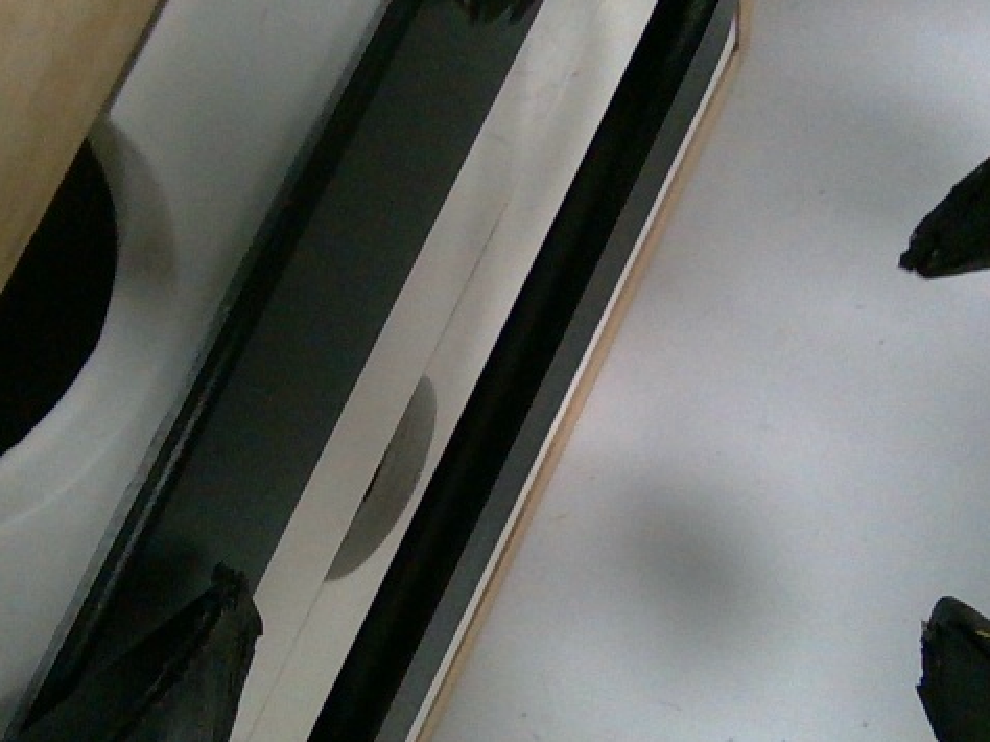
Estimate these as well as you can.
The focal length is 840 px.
fingertip-to-handle seen at (539, 337) distance ... 3 centimetres
